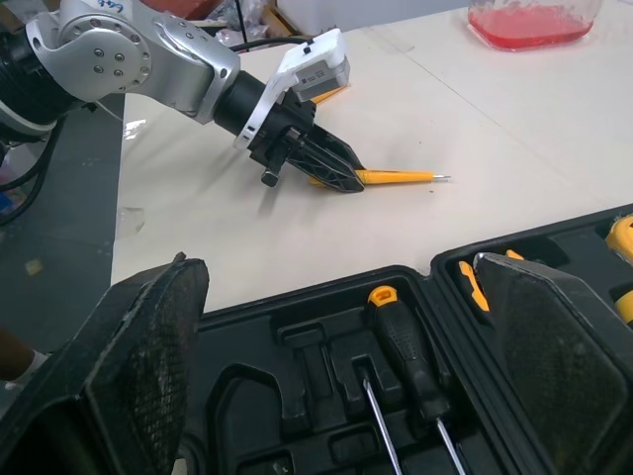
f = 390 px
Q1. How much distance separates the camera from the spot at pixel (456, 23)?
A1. 624 mm

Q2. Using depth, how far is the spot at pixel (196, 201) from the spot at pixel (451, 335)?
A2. 255 mm

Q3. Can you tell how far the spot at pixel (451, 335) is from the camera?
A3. 214 mm

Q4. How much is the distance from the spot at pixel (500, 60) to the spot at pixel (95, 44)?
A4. 484 mm

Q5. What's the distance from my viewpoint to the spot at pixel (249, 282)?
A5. 288 mm

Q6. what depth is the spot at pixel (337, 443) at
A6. 196 mm

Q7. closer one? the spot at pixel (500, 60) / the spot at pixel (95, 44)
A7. the spot at pixel (95, 44)

